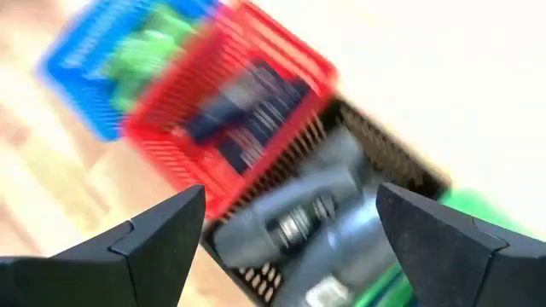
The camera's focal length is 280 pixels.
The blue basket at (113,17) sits 26.0 centimetres from the camera.
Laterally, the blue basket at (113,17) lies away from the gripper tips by 16.2 centimetres left.
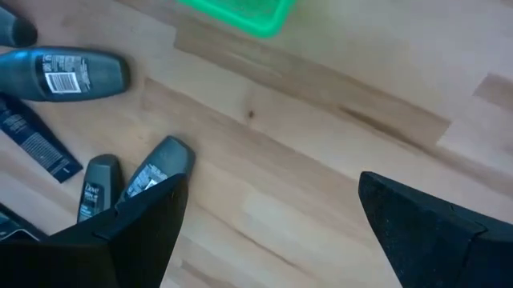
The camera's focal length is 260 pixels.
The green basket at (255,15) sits 12.1 centimetres from the camera.
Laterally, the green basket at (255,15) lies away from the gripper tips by 1.1 centimetres left.
